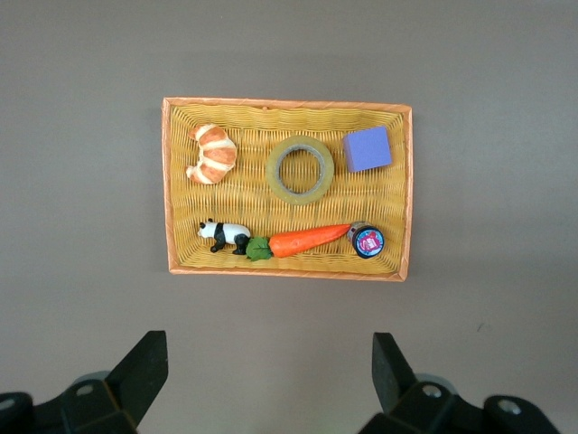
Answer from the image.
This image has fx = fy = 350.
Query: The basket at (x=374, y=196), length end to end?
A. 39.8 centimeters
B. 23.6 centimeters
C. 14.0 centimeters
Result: A. 39.8 centimeters
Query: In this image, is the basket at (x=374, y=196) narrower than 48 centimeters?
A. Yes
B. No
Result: A. Yes
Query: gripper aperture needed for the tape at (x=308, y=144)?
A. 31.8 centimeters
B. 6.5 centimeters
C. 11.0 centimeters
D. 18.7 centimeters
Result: C. 11.0 centimeters
